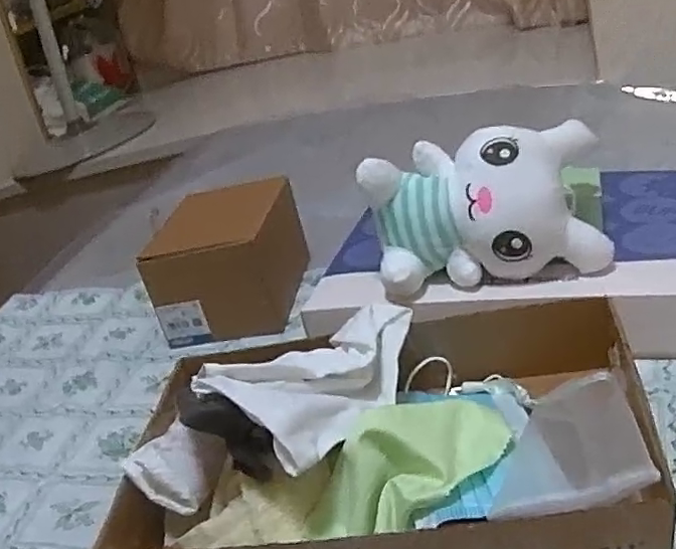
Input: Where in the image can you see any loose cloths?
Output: (x=397, y=482)
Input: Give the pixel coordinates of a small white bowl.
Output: Not visible
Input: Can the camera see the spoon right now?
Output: No
